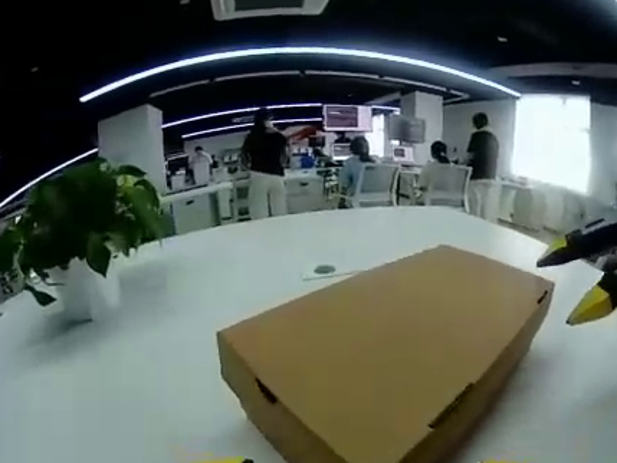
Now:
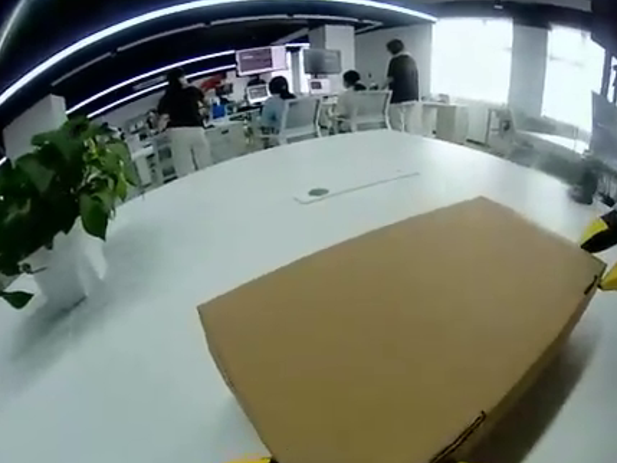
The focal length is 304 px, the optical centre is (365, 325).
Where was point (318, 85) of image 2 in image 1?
[402, 153]
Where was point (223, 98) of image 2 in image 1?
[316, 150]
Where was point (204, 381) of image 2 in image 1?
[120, 434]
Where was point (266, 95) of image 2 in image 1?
[348, 155]
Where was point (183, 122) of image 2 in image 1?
[262, 168]
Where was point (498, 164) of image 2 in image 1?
hidden
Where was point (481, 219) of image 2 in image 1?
[415, 340]
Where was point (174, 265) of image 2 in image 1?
[164, 315]
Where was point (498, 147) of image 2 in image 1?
hidden
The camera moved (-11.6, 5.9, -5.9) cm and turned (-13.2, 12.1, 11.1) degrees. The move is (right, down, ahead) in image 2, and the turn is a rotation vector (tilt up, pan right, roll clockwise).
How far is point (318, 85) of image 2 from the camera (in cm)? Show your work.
In image 1: (402, 153)
Lens distortion: too large to triangulate
Depth by eye ≈ 270.9 cm
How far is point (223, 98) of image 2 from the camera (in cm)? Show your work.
In image 1: (316, 150)
Lens distortion: too large to triangulate
Depth by eye ≈ 407.6 cm
